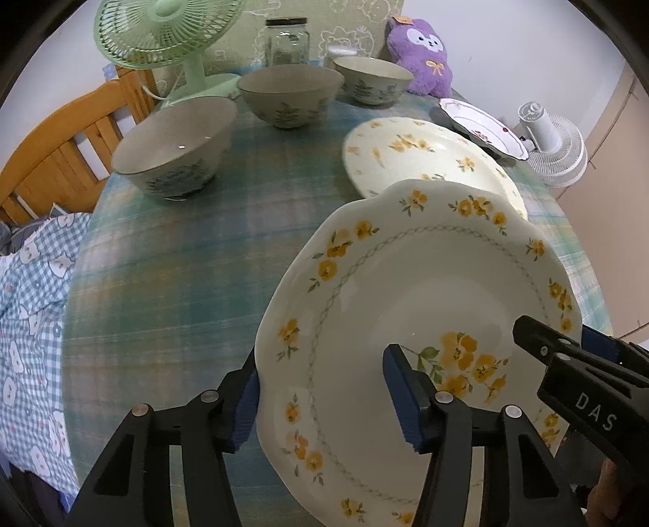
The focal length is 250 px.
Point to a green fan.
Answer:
(163, 35)

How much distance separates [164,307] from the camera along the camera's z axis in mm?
164

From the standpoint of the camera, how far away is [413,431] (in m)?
0.067

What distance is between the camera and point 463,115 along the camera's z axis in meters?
0.329

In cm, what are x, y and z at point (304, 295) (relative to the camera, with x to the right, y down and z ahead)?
(-1.0, 0.6, 10.8)

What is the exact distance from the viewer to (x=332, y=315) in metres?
0.118

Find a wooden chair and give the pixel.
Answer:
[61,153]

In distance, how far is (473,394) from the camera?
123 mm

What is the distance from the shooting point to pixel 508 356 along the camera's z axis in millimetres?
124

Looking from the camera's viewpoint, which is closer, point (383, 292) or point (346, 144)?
point (383, 292)

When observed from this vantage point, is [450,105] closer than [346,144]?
No

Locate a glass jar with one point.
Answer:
(286, 41)

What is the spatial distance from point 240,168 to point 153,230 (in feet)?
0.357

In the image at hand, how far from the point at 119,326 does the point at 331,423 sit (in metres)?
0.184

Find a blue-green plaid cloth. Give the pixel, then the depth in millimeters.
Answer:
(183,264), 181 millimeters

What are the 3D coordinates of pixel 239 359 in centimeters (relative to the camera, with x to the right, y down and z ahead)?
(-5.8, 5.1, 15.5)

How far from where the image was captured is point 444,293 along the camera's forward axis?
134 mm

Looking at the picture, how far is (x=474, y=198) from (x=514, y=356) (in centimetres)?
10.3

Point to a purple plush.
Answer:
(421, 52)

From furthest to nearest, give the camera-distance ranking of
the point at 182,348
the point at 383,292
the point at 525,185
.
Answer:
the point at 525,185
the point at 182,348
the point at 383,292

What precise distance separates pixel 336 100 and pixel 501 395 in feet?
1.388

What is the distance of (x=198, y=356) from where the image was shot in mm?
152
